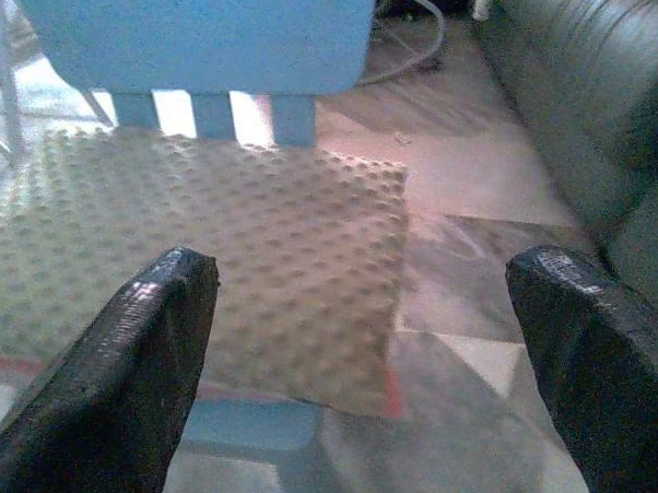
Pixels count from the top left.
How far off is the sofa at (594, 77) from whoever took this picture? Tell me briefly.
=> Depth: 71.8 cm.
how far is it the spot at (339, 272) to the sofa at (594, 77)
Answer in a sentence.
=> That's roughly 64.0 cm.
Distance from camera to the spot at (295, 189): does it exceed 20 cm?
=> Yep
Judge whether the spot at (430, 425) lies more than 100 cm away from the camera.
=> Nope
